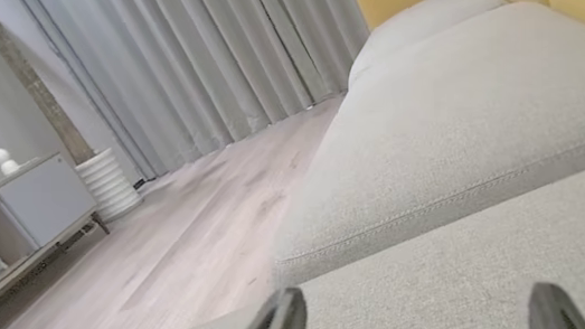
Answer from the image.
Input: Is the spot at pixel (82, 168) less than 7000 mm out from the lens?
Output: yes
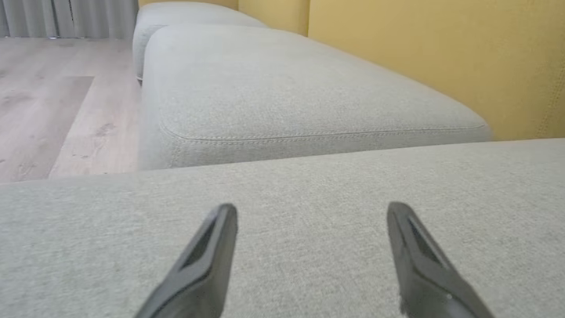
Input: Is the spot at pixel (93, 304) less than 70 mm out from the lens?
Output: no
